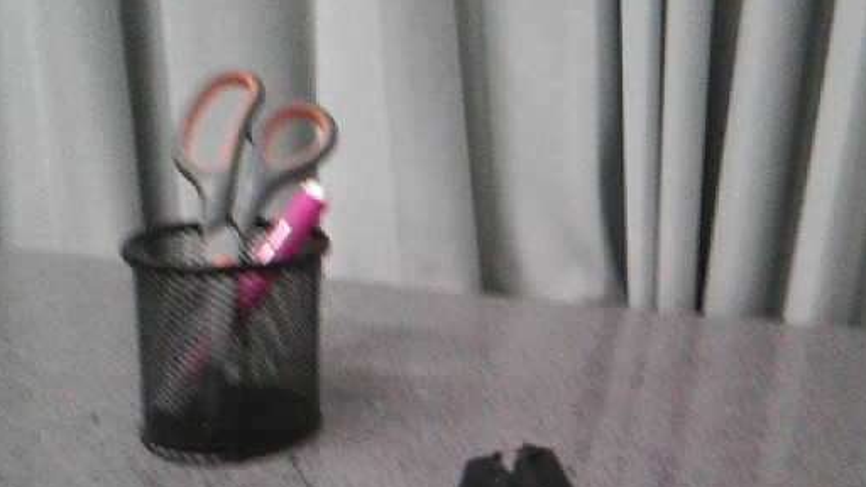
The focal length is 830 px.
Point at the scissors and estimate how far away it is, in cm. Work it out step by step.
Position in the image: (232, 202)
Edges: (186, 113), (275, 191)
Span in the image = sqrt((275 - 186)^2 + (191 - 113)^2) = 118 px
Real span: about 6.3 cm
Depth = focal length * real span / span in the image = 830 * 6.3 / 118 = 44.3 cm
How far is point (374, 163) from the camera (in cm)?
62.2
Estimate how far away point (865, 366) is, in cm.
51.9
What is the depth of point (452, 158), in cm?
62.2
